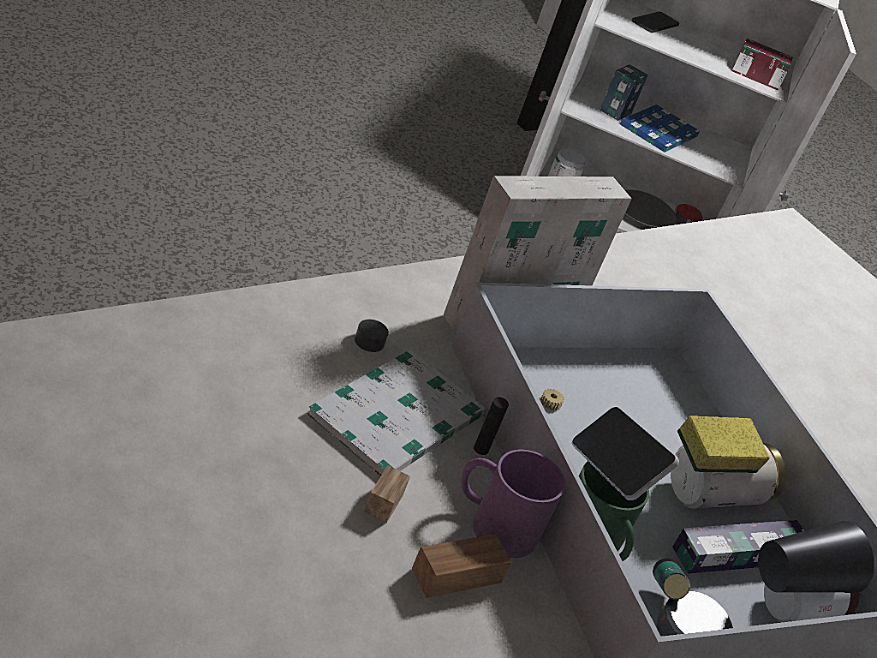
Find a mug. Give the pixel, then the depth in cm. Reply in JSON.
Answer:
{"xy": [510, 508], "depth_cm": 137.9}

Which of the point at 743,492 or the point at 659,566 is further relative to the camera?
the point at 743,492

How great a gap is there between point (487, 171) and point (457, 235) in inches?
15.11

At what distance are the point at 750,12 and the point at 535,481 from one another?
2.180 metres

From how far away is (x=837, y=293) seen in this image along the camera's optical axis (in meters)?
2.156

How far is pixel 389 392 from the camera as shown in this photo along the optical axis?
1.575 m

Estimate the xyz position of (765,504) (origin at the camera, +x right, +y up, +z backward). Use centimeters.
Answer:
(45.7, -24.5, -163.3)

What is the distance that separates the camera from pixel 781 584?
4.503 feet

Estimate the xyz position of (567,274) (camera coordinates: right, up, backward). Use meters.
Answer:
(0.191, 0.081, -1.733)

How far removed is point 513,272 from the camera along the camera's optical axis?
1682mm

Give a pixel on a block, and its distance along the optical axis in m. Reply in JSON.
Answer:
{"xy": [386, 493], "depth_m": 1.400}

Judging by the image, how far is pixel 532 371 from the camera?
171.7 centimetres

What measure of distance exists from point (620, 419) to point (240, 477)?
0.478 m

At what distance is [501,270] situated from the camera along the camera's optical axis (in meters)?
1.669

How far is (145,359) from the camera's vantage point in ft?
4.968

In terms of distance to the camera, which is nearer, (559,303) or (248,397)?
(248,397)

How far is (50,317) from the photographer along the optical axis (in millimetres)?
1525

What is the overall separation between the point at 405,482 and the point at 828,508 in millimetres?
576

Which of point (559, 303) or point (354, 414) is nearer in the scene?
point (354, 414)
